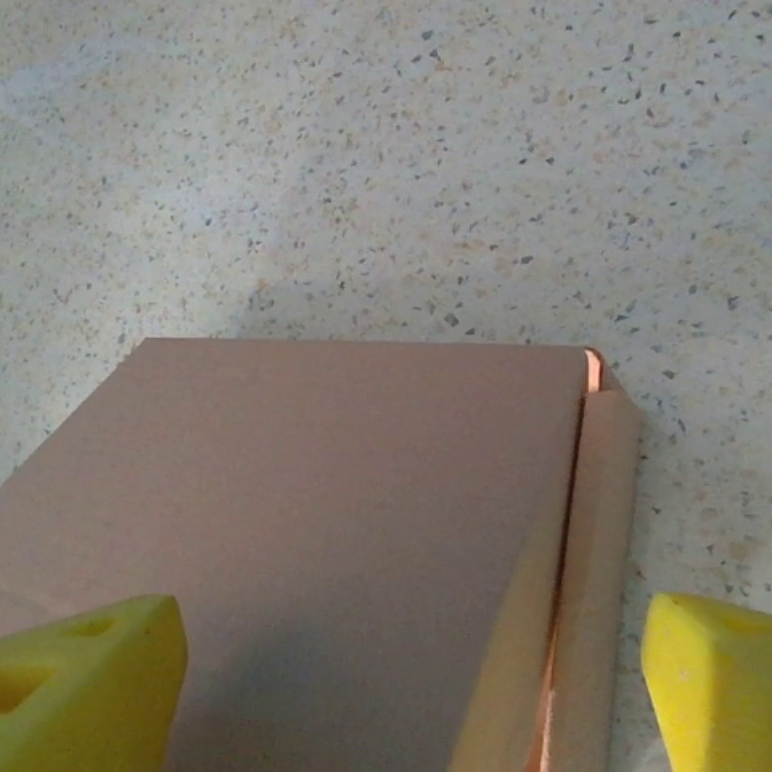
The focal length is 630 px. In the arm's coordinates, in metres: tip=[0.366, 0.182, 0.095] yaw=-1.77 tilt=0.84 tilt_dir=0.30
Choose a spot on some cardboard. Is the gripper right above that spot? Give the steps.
Cardboard: pixel (348, 507)
Where the gripper would land: (431, 622)
Gap right in the picture ≈ -0.022 m
Gap up in the picture ≈ 0.020 m
Picture right, in the arm's axes = (cos(yaw), sin(yaw)) = (cos(-1.77), sin(-1.77)) = (-0.198, -0.980)
Picture up, in the arm's axes = (-sin(yaw), cos(yaw)) = (0.980, -0.198)
Move = gap right * picture right + gap up * picture up = -0.022 * (-0.198, -0.980) + 0.020 * (0.980, -0.198) = (0.024, 0.018) m
Goal = tip + move = (0.366, 0.182) + (0.024, 0.018) = (0.390, 0.200) m
Distance to move = sqrt(0.024^2 + 0.018^2) = 0.030 m
Lined up (within 0.02 m)? 0.030 >= 0.02, so no
